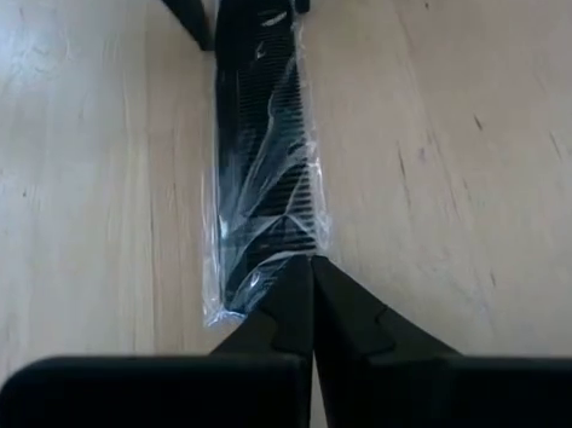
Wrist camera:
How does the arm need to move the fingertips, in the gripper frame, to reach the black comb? 1.3 centimeters left, 2.4 centimeters up, 0.8 centimeters forward
